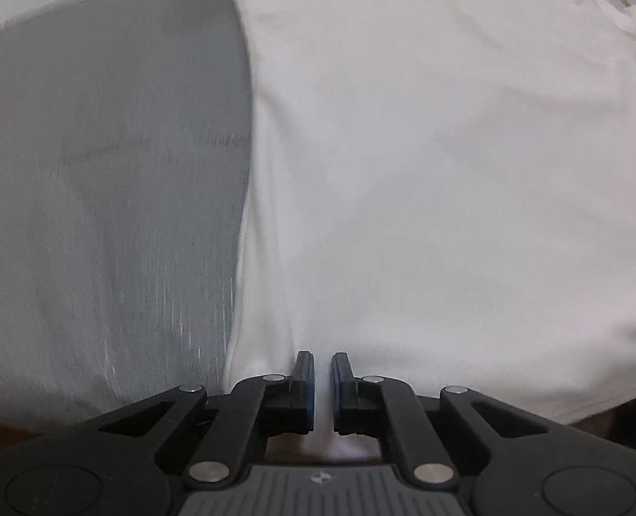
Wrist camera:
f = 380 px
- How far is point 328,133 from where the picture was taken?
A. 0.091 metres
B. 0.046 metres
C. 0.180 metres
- C.
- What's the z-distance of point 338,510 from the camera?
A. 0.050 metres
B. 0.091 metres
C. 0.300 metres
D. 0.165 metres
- A.
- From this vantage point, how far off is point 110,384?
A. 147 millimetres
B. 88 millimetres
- A.
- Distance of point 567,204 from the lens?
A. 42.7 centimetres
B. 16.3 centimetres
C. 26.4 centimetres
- B.
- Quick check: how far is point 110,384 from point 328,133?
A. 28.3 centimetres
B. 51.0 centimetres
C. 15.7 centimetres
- C.
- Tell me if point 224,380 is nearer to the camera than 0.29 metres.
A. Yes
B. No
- A.
